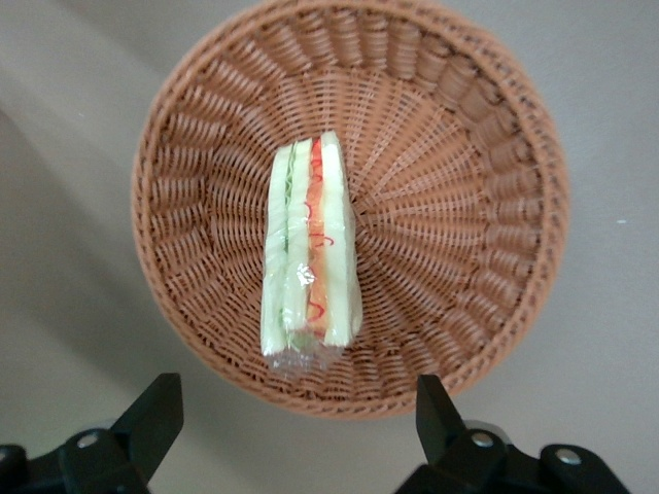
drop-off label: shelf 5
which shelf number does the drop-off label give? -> the label says shelf 5.
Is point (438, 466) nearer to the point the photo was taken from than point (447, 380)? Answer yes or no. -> yes
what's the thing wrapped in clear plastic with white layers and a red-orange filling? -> a wrapped sandwich
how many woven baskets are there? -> just one
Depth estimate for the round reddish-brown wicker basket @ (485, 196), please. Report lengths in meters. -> Estimated at 0.290 meters.
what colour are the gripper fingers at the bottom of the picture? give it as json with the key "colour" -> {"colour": "black"}
